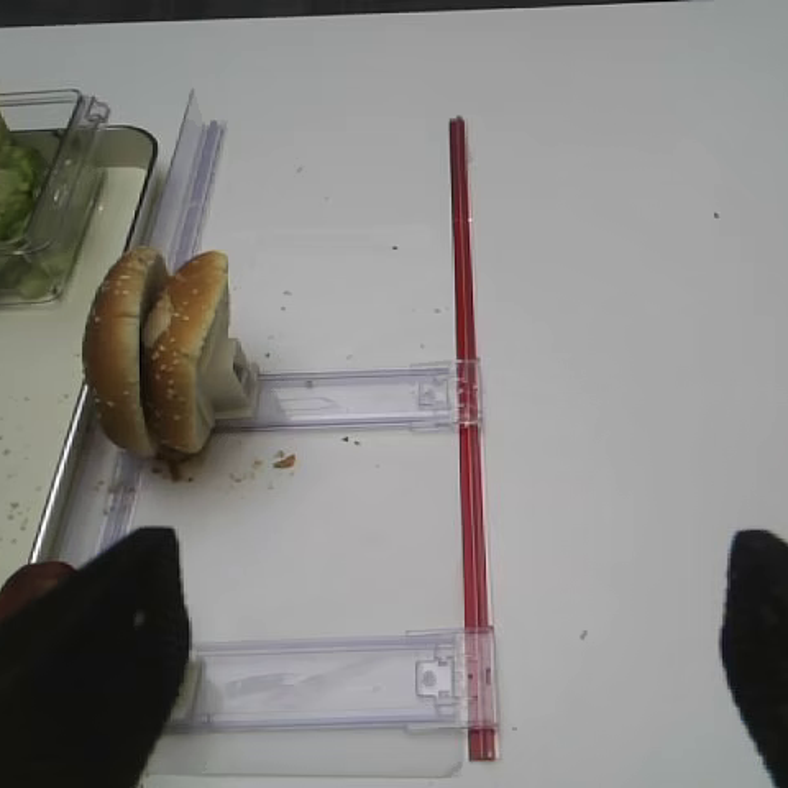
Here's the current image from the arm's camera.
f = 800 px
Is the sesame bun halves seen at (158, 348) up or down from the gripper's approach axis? down
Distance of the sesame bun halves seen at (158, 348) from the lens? 31.7cm
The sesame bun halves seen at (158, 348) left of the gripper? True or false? true
